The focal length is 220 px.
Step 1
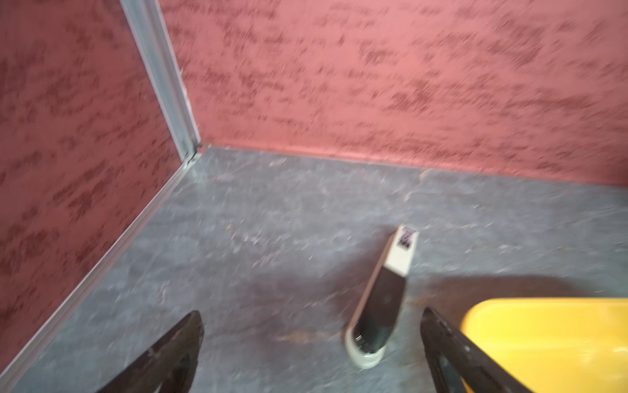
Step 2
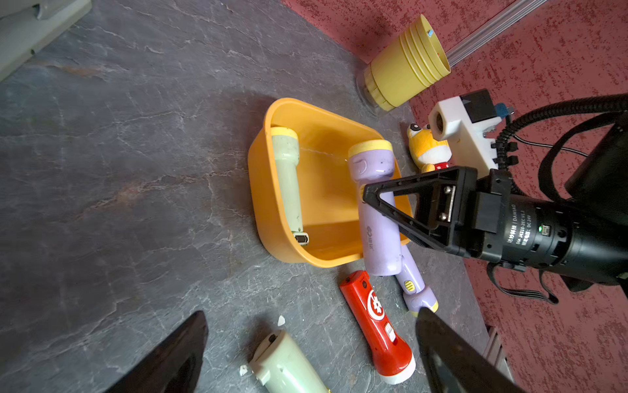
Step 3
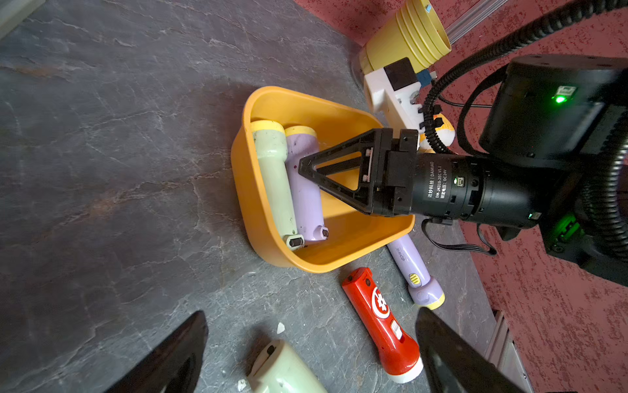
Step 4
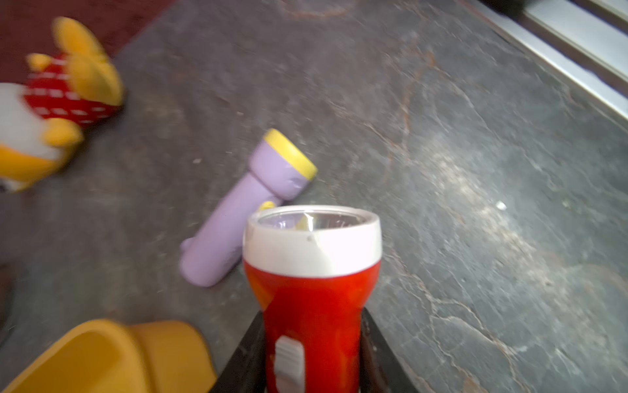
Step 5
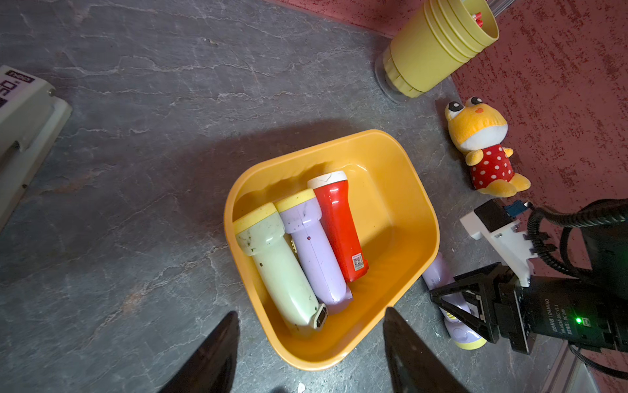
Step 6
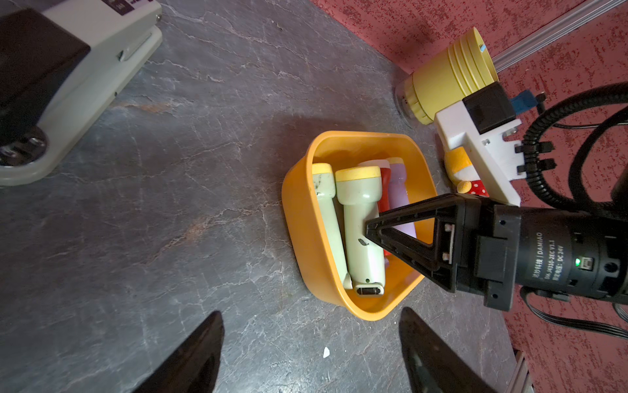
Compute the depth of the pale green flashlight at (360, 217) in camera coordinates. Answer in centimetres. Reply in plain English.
The pale green flashlight at (360, 217) sits about 22.6 cm away.
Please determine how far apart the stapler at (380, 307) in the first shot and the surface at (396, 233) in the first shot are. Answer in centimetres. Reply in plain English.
Around 10.5 cm.
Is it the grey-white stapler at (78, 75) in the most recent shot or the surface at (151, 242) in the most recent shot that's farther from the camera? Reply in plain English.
It's the surface at (151, 242) in the most recent shot.
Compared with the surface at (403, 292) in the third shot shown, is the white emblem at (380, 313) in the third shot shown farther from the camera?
no
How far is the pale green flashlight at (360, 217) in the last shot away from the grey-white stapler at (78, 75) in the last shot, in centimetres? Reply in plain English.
~22.4 cm
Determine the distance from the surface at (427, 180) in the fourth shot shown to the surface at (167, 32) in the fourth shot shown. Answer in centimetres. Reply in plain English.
Approximately 40.0 cm.
